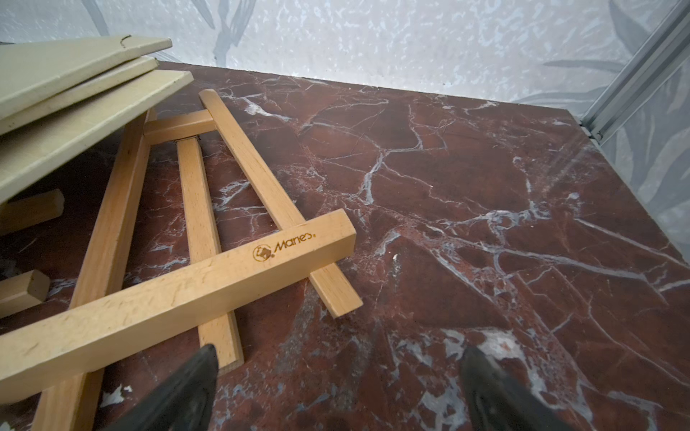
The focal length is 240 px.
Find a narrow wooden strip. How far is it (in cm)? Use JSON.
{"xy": [80, 340], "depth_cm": 11.1}
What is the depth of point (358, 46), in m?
0.367
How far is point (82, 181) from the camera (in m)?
0.234
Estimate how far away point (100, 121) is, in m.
0.175
